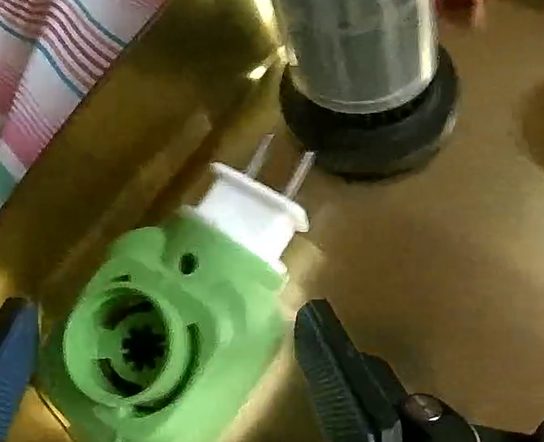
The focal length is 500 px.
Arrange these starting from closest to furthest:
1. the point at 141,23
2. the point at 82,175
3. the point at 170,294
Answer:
the point at 170,294
the point at 82,175
the point at 141,23

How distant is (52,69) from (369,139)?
14.6 centimetres

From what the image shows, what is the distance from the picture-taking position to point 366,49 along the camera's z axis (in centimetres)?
11.3

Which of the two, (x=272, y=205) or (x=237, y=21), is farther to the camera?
(x=237, y=21)

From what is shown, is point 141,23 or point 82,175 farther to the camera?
point 141,23

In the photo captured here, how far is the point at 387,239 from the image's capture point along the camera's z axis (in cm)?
14.7

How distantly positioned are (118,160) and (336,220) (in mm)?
69

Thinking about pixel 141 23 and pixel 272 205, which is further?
pixel 141 23

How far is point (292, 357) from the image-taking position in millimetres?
142

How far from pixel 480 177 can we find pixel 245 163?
78mm

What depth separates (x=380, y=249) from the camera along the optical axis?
147mm

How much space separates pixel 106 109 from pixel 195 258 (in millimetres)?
53

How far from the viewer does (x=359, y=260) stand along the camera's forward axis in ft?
0.483

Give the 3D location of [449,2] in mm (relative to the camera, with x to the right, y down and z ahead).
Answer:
(70, -79, 168)

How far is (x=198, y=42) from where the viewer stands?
5.87 inches

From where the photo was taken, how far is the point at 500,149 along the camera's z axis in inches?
5.79

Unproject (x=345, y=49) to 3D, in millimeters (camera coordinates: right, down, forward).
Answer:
(19, -40, 114)

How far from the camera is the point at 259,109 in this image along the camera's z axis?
0.175 meters

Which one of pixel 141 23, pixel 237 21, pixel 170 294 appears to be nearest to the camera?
pixel 170 294

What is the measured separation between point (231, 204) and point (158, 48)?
0.177 ft

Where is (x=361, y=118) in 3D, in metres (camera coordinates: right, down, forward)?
(0.025, -0.028, 0.135)

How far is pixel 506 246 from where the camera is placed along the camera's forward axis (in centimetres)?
13.7
